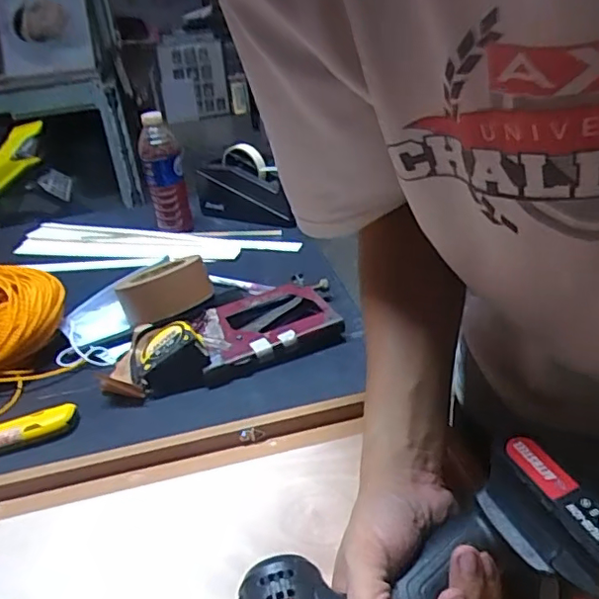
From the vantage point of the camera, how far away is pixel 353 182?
0.389m

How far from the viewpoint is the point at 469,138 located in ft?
0.890

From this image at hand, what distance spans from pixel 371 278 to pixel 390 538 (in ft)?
0.629

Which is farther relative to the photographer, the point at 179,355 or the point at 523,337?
the point at 179,355

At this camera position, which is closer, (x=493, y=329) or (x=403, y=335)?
(x=403, y=335)

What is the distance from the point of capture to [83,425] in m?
0.559

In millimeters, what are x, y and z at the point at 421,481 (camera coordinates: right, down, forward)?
(74, 111, 354)

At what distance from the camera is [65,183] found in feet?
6.761

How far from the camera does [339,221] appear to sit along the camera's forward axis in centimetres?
42.8

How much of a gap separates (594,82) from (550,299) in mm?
139

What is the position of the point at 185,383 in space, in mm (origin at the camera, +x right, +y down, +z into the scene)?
(-115, 84, 589)

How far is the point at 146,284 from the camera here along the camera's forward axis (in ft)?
2.306

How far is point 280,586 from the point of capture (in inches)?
11.94

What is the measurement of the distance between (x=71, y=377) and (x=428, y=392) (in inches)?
16.40

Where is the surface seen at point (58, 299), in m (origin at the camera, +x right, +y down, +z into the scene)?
(-0.284, -0.001, 0.688)

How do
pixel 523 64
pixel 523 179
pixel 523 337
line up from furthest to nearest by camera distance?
pixel 523 337 > pixel 523 179 > pixel 523 64

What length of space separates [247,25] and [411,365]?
0.756 ft

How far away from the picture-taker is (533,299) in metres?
0.339

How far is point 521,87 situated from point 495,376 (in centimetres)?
30.4

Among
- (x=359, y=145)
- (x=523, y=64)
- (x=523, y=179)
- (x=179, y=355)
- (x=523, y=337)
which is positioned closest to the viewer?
(x=523, y=64)

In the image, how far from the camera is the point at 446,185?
315mm

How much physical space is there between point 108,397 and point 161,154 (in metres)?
0.487

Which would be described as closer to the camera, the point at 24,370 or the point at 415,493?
the point at 415,493
